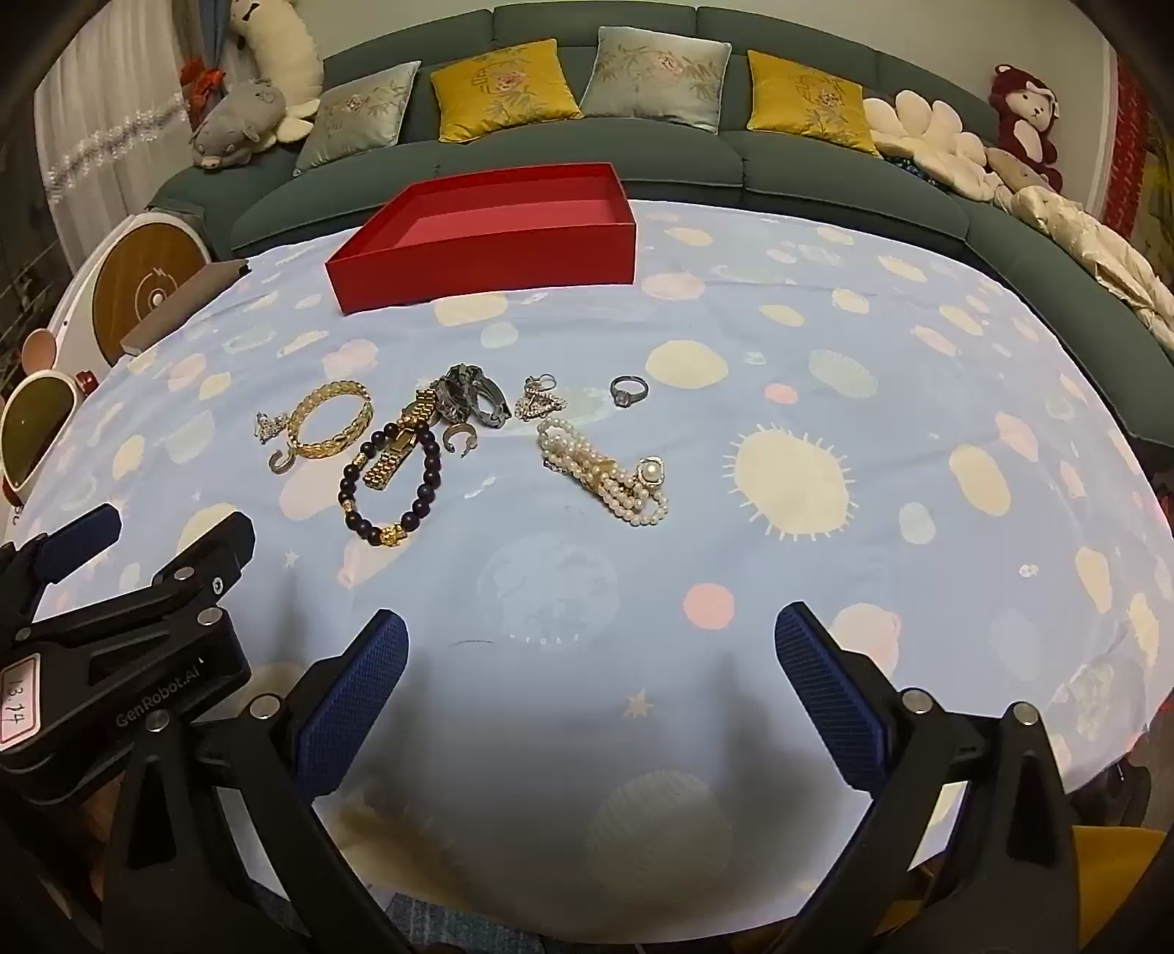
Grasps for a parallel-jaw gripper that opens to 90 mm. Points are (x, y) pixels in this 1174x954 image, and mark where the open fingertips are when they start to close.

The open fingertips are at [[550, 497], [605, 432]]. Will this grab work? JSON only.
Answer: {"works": true}

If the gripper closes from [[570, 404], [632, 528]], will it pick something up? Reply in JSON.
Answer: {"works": false, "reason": "slips"}

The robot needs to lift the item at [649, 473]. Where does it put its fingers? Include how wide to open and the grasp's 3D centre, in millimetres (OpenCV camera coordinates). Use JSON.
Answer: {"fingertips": [[556, 495], [618, 443]], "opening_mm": 40, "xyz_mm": [1, -3, 198]}

